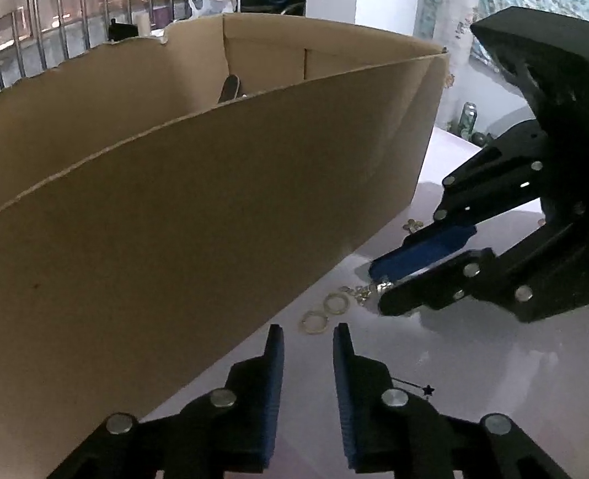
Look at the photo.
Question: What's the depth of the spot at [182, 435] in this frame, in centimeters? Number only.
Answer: 6

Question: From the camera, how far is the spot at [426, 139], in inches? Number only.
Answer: 8

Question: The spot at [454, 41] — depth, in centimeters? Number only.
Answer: 117

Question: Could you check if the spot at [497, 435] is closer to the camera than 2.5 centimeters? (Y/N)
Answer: N.

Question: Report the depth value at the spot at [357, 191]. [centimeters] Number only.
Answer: 16

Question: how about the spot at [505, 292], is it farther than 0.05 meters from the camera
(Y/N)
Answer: Y.

